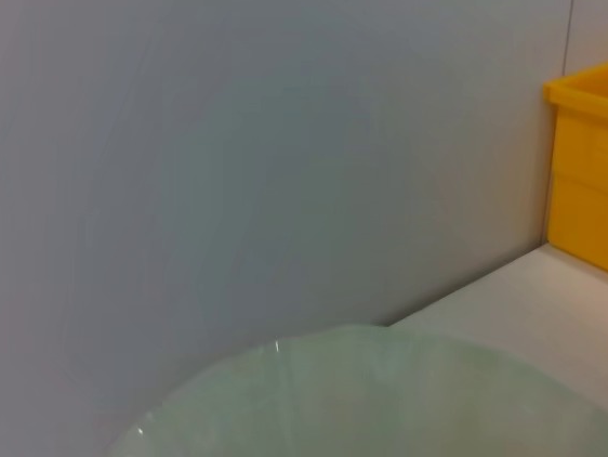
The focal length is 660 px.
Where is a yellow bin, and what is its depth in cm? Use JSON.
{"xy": [597, 221], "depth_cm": 42.4}
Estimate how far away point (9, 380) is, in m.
0.274
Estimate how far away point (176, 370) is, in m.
0.323
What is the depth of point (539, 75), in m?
0.406
